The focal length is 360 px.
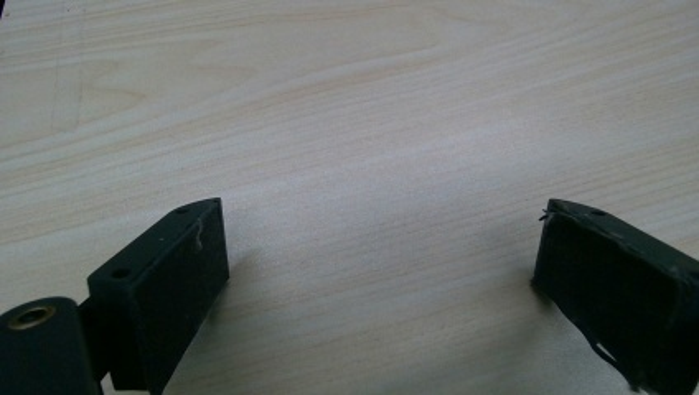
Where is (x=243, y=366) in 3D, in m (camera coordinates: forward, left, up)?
(0.096, 0.029, -0.045)

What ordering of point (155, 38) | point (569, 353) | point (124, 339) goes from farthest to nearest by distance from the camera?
point (155, 38) > point (569, 353) > point (124, 339)

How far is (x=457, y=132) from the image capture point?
0.418ft

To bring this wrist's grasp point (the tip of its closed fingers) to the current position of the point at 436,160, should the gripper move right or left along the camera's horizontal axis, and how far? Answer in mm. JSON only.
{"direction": "right", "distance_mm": 20}

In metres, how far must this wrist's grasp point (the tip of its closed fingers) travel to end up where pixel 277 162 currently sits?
0.04

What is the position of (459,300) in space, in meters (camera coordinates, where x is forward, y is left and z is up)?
(0.102, -0.031, -0.029)

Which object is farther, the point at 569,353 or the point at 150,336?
the point at 569,353

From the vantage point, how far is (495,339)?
0.10m

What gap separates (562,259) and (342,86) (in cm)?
9.6

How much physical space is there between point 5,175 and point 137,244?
0.317ft

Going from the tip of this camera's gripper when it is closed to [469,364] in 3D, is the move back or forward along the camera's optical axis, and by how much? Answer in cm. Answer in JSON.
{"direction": "back", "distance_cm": 1.8}

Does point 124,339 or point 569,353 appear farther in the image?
point 569,353

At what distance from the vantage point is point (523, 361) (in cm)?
9.5

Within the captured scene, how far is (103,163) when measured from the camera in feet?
0.41

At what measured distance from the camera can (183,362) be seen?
0.10 metres

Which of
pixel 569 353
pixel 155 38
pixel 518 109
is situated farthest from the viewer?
pixel 155 38

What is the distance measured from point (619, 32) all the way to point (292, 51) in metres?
0.14

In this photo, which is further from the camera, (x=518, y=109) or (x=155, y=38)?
(x=155, y=38)

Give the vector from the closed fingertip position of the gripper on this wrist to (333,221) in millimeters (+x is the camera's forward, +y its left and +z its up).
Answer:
(0, 15, 0)

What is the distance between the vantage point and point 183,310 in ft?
0.24

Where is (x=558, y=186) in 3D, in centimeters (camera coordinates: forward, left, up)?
(11.7, -6.9, 0.4)

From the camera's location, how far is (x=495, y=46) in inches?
5.75

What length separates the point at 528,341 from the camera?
0.319 feet

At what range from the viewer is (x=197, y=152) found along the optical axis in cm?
12.6

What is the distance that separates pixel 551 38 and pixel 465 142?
6.7cm

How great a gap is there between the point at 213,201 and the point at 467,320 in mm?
75

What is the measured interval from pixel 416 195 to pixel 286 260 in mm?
46
